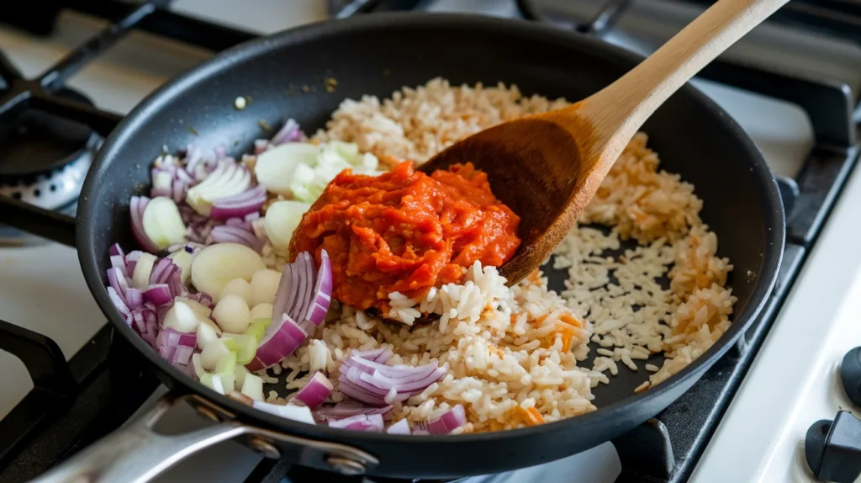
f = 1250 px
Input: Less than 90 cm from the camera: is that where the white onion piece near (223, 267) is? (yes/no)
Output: Yes
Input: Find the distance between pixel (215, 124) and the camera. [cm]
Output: 53.9 cm
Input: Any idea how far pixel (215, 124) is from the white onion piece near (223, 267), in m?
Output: 0.079 m
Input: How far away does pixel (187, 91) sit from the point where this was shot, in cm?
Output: 51.9 cm
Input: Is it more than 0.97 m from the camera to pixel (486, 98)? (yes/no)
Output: No
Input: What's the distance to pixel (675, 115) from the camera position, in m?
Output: 0.528 m
